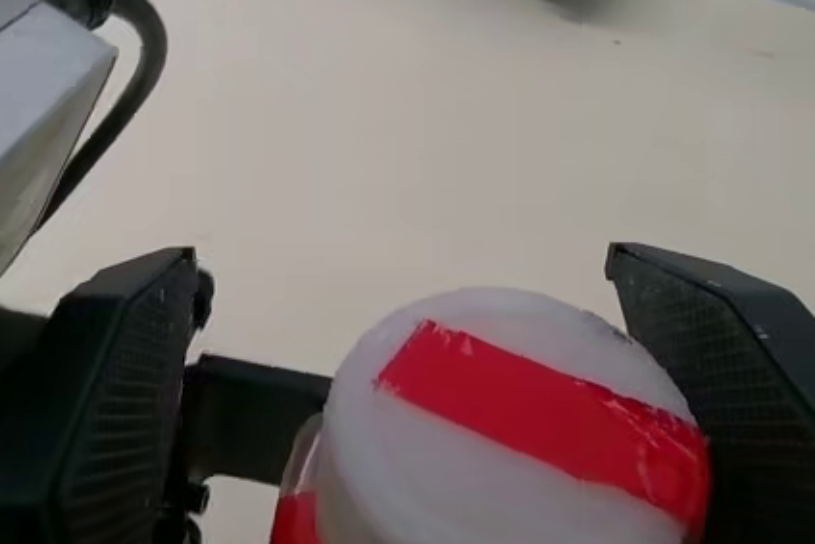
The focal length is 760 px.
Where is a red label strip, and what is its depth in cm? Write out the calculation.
Pixel: (598, 435)
Edge pixels: (405, 344), (708, 487)
Size in the image = √((708 - 405)² + (487 - 344)²) = 335 px
Real size ≈ 3.0 cm
Depth = focal length × real size / size in the image = 760 × 3.0 / 335 = 6.8 cm
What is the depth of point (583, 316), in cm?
7.9
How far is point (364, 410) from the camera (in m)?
0.072
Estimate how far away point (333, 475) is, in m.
0.074
